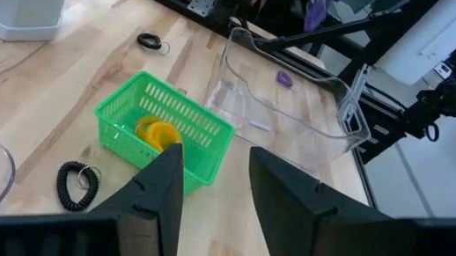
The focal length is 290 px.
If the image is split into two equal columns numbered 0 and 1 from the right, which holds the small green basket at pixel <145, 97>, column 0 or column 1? column 1
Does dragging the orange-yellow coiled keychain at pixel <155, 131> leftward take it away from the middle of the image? yes
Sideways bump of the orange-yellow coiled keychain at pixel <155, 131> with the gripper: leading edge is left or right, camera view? left
